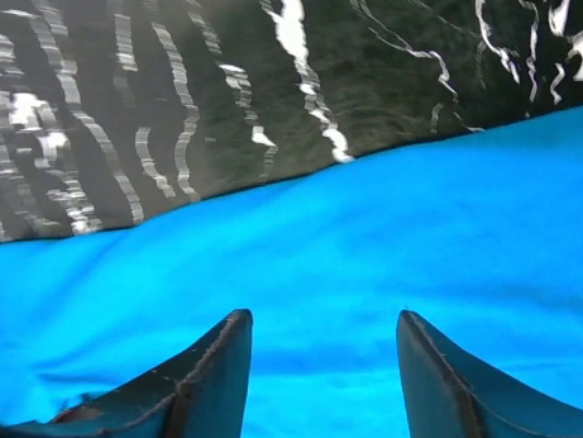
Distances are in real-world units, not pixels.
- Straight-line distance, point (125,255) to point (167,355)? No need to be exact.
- ~0.07 meters.
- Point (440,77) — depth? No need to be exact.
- ~0.20 meters.
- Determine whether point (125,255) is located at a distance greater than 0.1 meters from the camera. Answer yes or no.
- Yes.
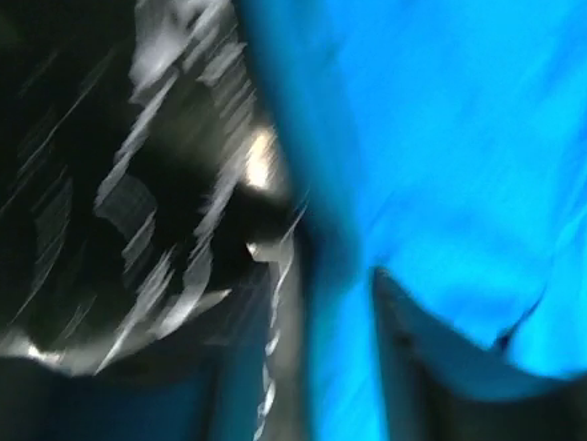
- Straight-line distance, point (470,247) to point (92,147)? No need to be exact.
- ~0.14 meters.
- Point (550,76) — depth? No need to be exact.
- ~0.19 meters.
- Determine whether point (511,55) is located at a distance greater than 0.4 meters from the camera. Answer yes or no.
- No.
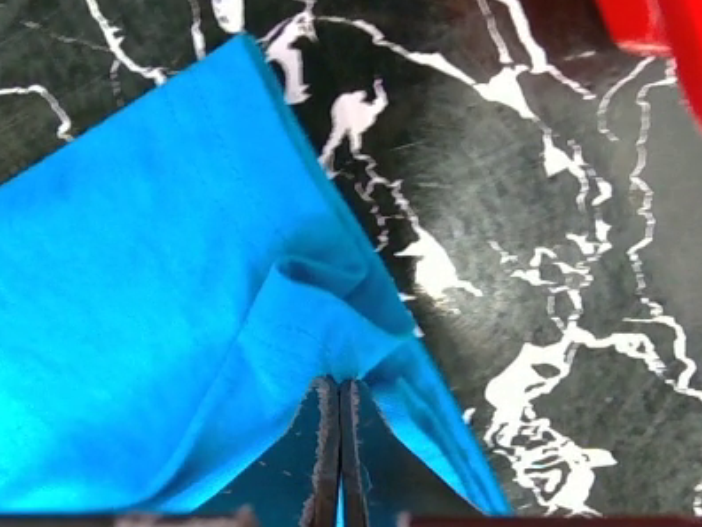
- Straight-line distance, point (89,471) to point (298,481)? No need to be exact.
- ~0.10 meters.
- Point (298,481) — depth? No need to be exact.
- ~0.09 meters.
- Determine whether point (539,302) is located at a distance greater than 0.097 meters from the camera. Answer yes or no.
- Yes.
